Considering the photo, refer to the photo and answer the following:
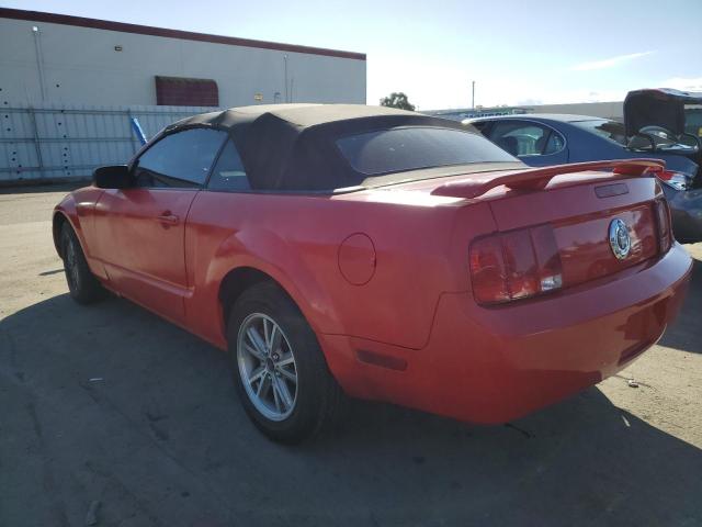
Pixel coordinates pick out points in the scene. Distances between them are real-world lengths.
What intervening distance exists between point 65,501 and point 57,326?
2404mm

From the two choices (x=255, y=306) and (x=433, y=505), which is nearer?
(x=433, y=505)

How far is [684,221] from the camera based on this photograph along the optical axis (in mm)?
4938

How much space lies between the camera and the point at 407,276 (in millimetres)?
1968

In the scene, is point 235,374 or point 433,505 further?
point 235,374

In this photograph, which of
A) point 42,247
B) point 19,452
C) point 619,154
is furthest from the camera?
point 42,247

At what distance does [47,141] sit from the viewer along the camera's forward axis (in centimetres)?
1769

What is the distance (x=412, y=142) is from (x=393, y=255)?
1156mm

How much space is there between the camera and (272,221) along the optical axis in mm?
2508

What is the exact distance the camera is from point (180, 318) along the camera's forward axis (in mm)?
3338

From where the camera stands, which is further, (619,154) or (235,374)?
(619,154)

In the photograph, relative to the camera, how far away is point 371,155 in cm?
271

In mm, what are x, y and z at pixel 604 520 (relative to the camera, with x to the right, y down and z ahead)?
(963, 975, 2072)

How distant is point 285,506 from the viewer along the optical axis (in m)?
2.21

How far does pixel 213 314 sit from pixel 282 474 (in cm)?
98

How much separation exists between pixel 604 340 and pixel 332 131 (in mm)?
1582

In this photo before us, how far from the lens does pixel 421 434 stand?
272 centimetres

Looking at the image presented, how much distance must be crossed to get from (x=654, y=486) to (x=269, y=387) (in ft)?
5.81

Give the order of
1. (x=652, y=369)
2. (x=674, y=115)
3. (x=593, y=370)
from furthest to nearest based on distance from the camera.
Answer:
(x=674, y=115) > (x=652, y=369) > (x=593, y=370)

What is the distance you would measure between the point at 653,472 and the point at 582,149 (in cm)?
371

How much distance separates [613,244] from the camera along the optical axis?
2260 millimetres

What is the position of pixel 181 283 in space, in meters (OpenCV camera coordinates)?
(-1.00, 0.12, 3.22)

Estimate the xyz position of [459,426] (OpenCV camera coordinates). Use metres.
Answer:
(0.55, 0.83, 2.78)
